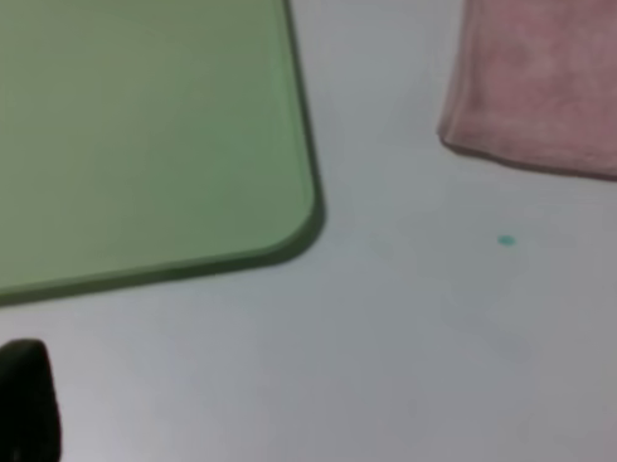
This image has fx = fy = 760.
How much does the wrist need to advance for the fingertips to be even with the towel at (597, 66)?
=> 349 millimetres
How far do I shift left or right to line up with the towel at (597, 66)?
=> Right 150 millimetres
